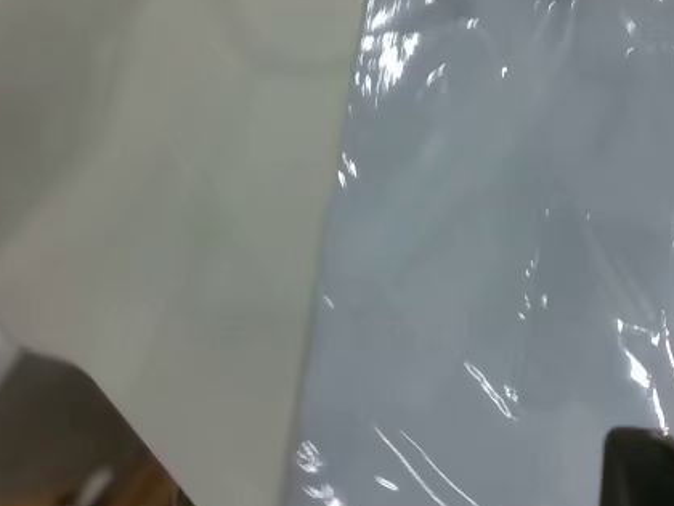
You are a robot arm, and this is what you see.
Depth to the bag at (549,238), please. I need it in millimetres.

465 millimetres

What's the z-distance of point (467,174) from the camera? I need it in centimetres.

48.3 centimetres

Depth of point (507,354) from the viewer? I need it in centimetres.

47.3 centimetres

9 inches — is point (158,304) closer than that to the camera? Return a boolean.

false

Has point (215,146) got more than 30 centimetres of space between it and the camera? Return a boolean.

true

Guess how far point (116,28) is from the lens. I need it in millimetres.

578 millimetres

